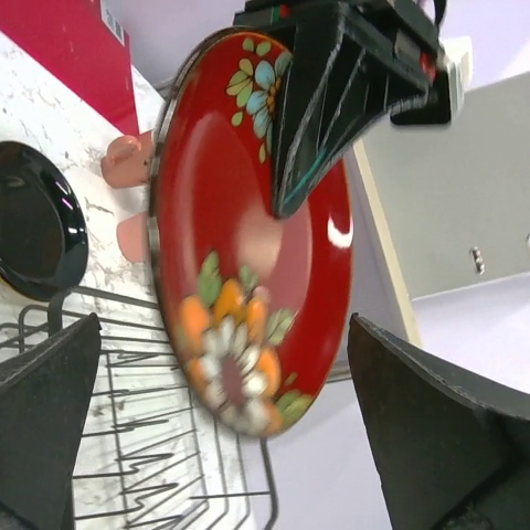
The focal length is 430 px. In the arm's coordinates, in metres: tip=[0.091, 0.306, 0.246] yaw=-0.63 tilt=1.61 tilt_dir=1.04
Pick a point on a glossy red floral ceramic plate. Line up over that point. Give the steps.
Glossy red floral ceramic plate: pixel (251, 286)
Going straight down, the gripper lands at: (208, 330)
Offset right in the picture ~ 0.015 m
Offset up in the picture ~ 0.031 m
Picture right, in the arm's axes = (cos(yaw), sin(yaw)) = (cos(-0.63), sin(-0.63)) = (0.808, -0.589)
Picture up, in the arm's axes = (-sin(yaw), cos(yaw)) = (0.589, 0.808)
Move = offset right * picture right + offset up * picture up = 0.015 * (0.808, -0.589) + 0.031 * (0.589, 0.808) = (0.030, 0.016) m
New position = tip + move = (0.091, 0.306) + (0.030, 0.016) = (0.121, 0.322) m
Length of the move = sqrt(0.030**2 + 0.016**2) = 0.034 m
Lined up before the move (within 0.02 m)? 0.034 >= 0.02, so no
